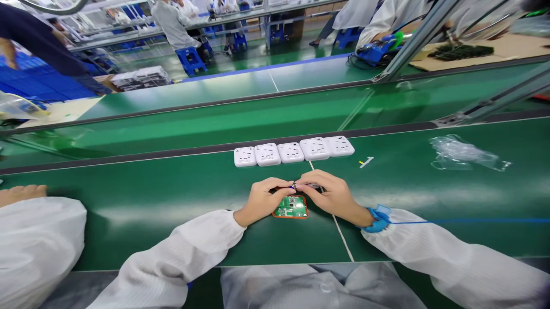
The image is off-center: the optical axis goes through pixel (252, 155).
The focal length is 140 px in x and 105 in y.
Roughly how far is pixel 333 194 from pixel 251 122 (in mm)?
536

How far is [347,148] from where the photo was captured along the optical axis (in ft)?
1.19

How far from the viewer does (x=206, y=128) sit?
651 millimetres

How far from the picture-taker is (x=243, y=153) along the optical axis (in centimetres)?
40.0

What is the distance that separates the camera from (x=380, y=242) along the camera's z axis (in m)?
0.23

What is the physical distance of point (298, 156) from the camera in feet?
1.21

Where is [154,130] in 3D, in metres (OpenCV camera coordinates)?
(-0.484, -0.163, 0.670)

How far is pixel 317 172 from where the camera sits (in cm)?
27.3

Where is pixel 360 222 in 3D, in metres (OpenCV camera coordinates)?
(0.191, 0.157, 0.236)

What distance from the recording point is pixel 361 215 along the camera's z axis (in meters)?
0.24

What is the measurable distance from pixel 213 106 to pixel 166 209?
22.83 inches

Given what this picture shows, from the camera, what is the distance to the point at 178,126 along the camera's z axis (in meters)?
0.65

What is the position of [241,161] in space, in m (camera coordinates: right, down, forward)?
(-0.028, 0.024, 0.381)

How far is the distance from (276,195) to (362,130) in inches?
15.23

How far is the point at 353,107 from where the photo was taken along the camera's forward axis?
730mm

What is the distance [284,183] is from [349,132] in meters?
0.32

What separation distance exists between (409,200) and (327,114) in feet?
1.99
